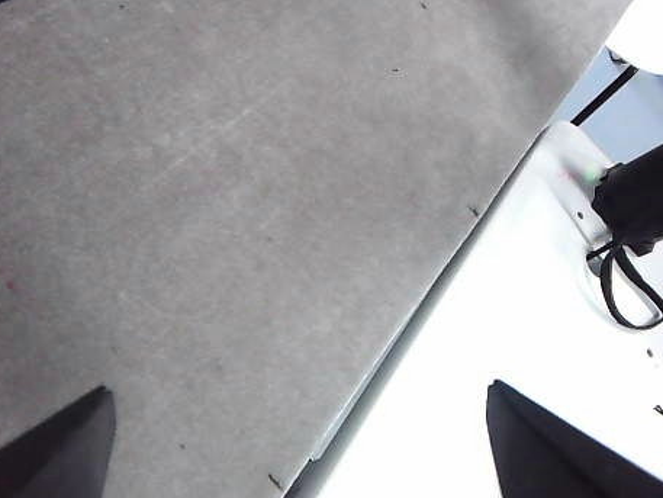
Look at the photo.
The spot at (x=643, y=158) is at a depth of forty-seven centimetres.
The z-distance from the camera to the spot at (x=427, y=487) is thirty-three centimetres.
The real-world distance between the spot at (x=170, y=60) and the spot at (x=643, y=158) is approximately thirty-three centimetres.
